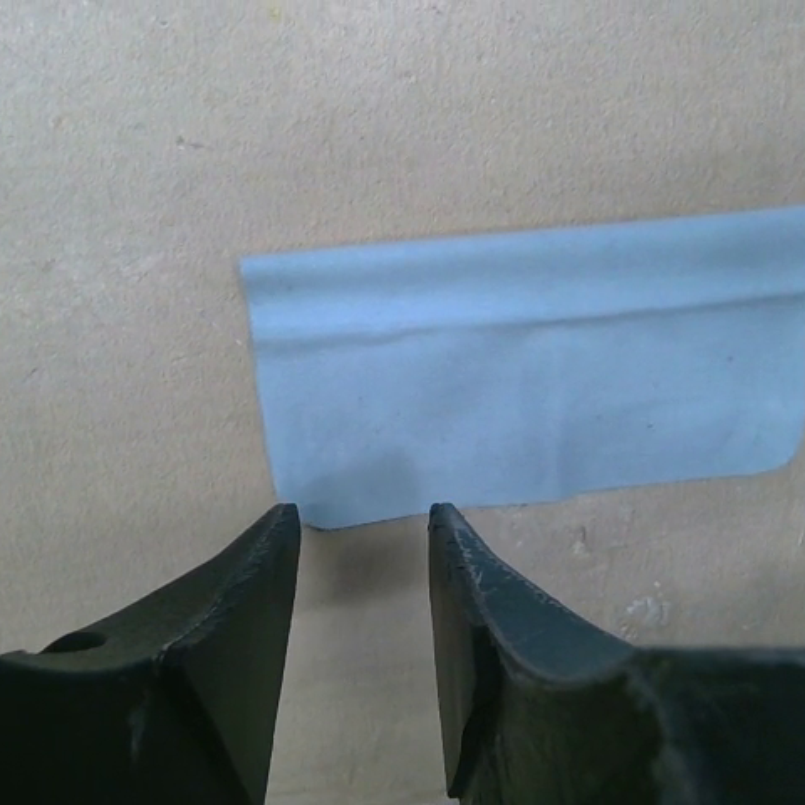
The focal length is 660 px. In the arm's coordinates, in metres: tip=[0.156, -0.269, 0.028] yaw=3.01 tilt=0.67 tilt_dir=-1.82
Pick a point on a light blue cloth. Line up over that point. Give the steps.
Light blue cloth: pixel (519, 368)
Spot straight below the gripper: (359, 497)
Offset right in the picture ≈ 0.038 m
Offset up in the picture ≈ 0.032 m
Picture right, in the arm's axes = (cos(yaw), sin(yaw)) = (cos(3.01), sin(3.01)) = (-0.991, 0.131)
Picture up, in the arm's axes = (-sin(yaw), cos(yaw)) = (-0.131, -0.991)
Move = offset right × picture right + offset up × picture up = 0.038 × (-0.991, 0.131) + 0.032 × (-0.131, -0.991) = (-0.042, -0.027) m
New position = tip + move = (0.156, -0.269) + (-0.042, -0.027) = (0.114, -0.296) m
Distance to move = √((-0.042)² + (-0.027)²) = 0.050 m
Lined up to begin with (within 0.02 m)? 0.050 ≥ 0.02, so no
